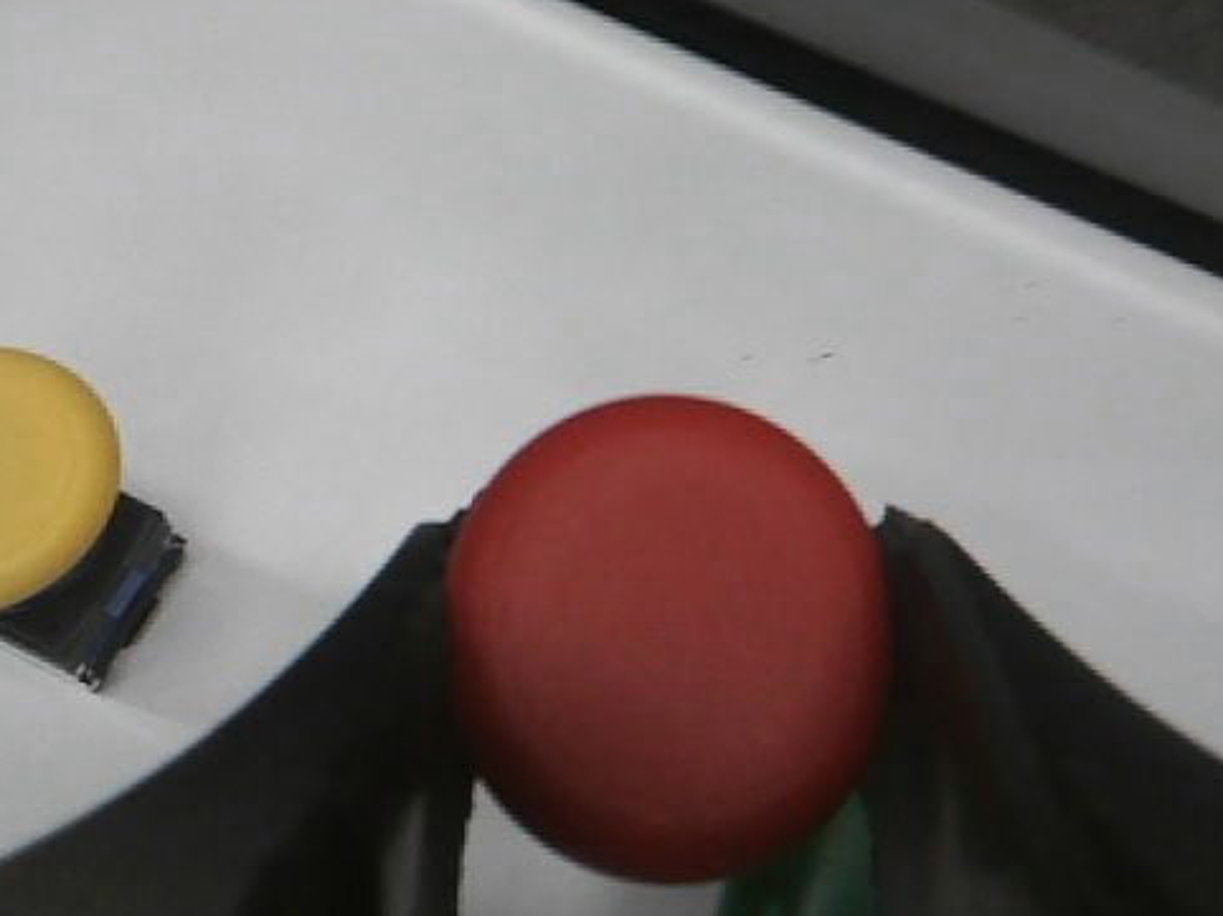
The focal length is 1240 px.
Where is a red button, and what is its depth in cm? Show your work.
Pixel: (673, 612)
Edge pixels: (658, 396), (685, 880)
Span in the image = √((685 − 658)² + (880 − 396)²) = 485 px
Actual span ≈ 4.1 cm
Distance from the camera = focal length × actual span / span in the image = 1240 × 4.1 / 485 = 10.5 cm
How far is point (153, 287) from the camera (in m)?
0.266
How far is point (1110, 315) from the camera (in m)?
0.319
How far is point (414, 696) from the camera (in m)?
0.093
